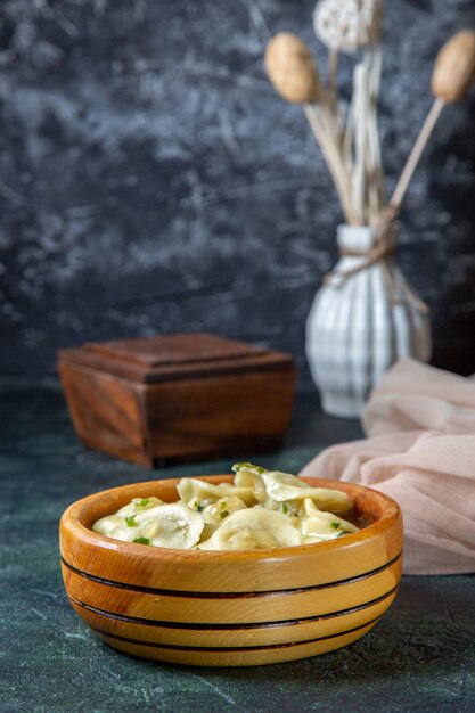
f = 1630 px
How far is it from the wooden bowl at (231, 586) over to the striped ceramic vase at (361, 326)?

475 mm

Depth reading at the dumpling at (156, 526)?

769 mm

Estimate the distance between the camera and the wooden bowl.

741 mm

